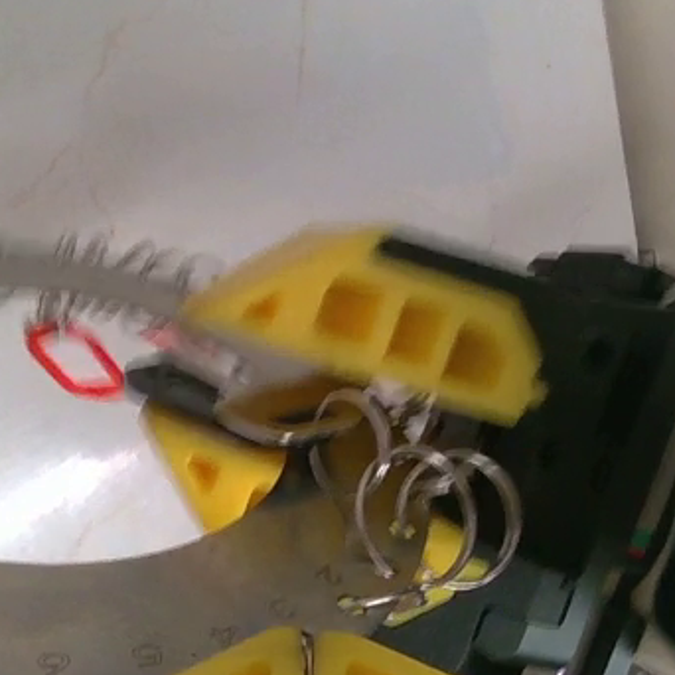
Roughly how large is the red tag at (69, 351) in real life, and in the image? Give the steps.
True size ≈ 4.2 cm
Endpoints: (44, 324), (112, 399)
Size in the image = √((112 − 44)² + (399 − 324)²) = 101 px
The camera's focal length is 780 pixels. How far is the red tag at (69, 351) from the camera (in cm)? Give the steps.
Distance from the camera = focal length × true size ÷ size in the image = 780 × 4.2 ÷ 101 = 32.4 cm
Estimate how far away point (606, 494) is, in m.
0.142
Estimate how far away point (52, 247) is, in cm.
30.7
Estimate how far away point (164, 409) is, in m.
0.147
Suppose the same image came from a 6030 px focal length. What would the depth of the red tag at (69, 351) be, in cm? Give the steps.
Distance from the camera = focal length × true size ÷ size in the image = 6030 × 4.2 ÷ 101 = 250.8 cm
